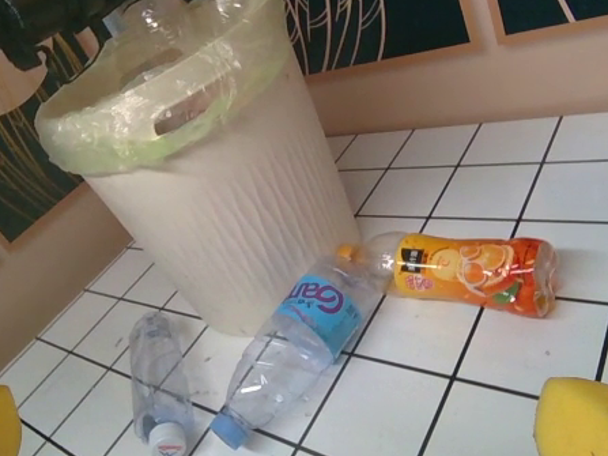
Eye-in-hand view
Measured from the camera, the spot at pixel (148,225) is 497 mm away.
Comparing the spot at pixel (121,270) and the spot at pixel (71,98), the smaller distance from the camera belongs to the spot at pixel (71,98).
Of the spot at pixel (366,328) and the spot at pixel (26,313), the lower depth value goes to the spot at pixel (366,328).
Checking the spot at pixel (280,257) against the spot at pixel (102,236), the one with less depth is the spot at pixel (280,257).
